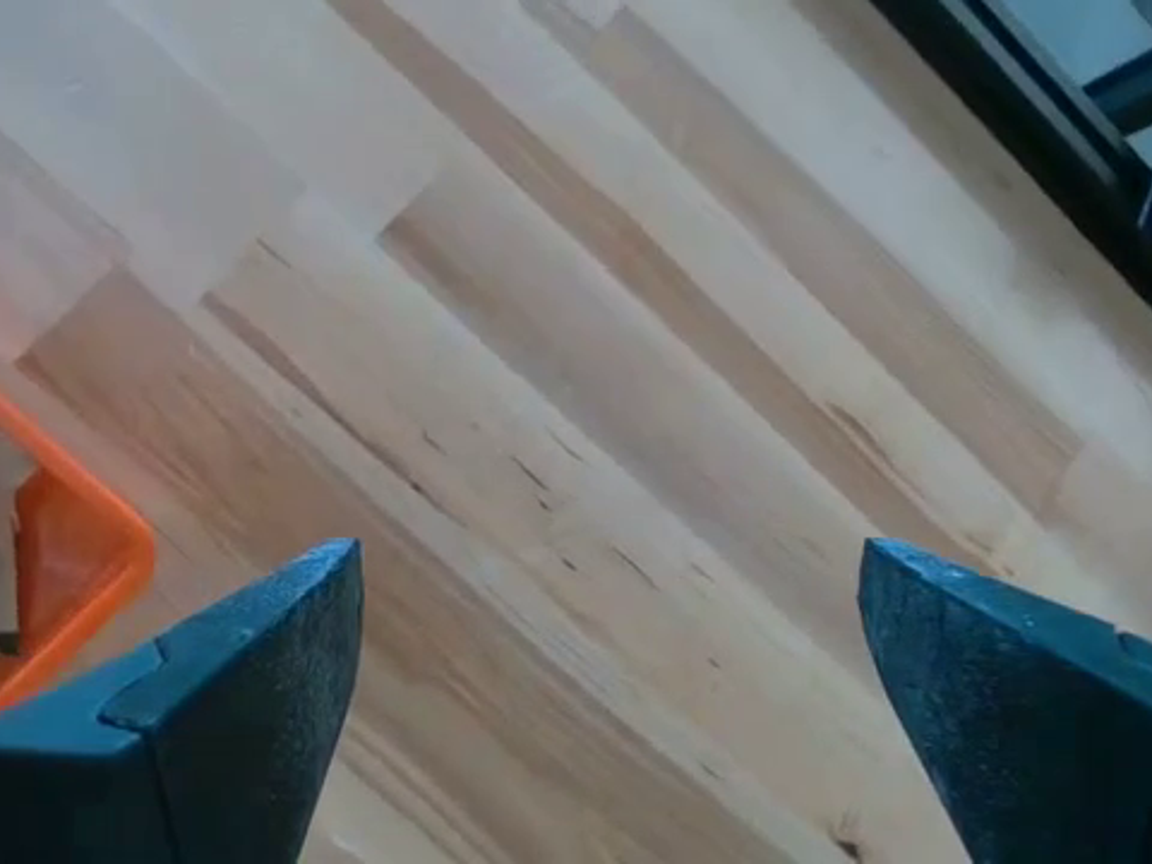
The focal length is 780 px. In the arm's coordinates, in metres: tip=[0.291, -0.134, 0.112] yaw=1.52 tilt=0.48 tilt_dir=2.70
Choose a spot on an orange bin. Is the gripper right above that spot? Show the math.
Orange bin: at (82, 541)
Where the gripper would land: (504, 531)
Gap right in the image: about -0.112 m
Gap up in the image: about -0.002 m
Image right, in the arm's axes = (cos(yaw), sin(yaw)) = (cos(1.52), sin(1.52)) = (0.051, 0.999)
Image up, in the arm's axes = (-sin(yaw), cos(yaw)) = (-0.999, 0.051)
Move = gap right * image right + gap up * image up = -0.112 * (0.051, 0.999) + (-0.002) * (-0.999, 0.051) = (-0.004, -0.112) m
Goal = tip + move = (0.291, -0.134) + (-0.004, -0.112) = (0.287, -0.246) m
Length of the move = sqrt((-0.004)^2 + (-0.112)^2) = 0.112 m
Lined up (within 0.02 m)? 0.112 >= 0.02, so no
